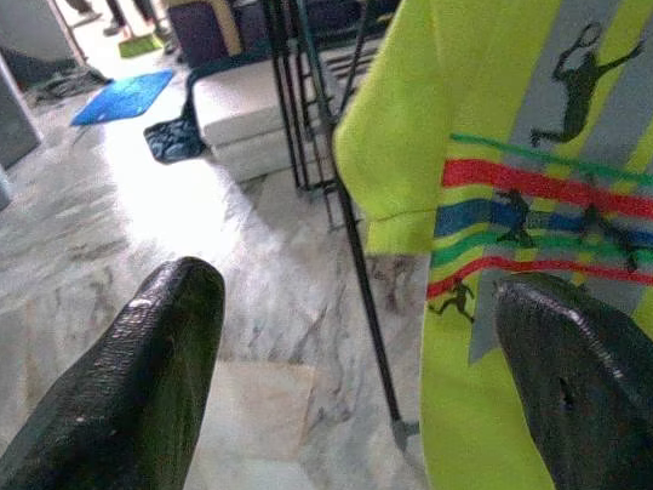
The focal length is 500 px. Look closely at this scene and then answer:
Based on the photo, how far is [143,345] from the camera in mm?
66

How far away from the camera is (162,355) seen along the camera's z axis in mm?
66

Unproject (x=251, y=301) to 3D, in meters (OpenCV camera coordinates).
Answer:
(-0.165, 0.123, 1.077)

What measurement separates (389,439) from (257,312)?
396 mm

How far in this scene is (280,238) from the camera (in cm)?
122.2

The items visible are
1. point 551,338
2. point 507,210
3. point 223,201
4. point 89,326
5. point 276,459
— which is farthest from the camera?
point 223,201

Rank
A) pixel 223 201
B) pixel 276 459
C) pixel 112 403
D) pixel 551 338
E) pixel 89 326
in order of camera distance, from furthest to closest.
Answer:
pixel 223 201 > pixel 89 326 > pixel 276 459 > pixel 551 338 > pixel 112 403

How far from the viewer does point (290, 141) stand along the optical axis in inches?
43.16

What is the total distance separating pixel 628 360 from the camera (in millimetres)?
63

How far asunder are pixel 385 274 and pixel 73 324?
71.0 centimetres

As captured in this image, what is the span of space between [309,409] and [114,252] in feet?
2.356

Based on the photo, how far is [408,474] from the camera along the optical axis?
755 millimetres

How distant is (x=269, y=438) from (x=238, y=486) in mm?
91

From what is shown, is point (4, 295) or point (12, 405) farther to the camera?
point (4, 295)

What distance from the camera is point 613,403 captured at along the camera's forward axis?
6.2cm

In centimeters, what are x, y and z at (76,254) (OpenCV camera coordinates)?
(-66.0, 2.4, 129.8)

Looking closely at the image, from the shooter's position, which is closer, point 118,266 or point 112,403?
point 112,403

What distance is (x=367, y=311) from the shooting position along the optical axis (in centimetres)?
70.4

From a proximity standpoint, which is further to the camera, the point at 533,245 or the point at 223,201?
the point at 223,201

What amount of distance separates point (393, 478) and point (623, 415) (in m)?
0.777

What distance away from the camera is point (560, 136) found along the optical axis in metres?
0.196

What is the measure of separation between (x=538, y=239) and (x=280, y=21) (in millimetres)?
706

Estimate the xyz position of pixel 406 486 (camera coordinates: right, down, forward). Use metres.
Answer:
(0.123, 0.372, 0.742)
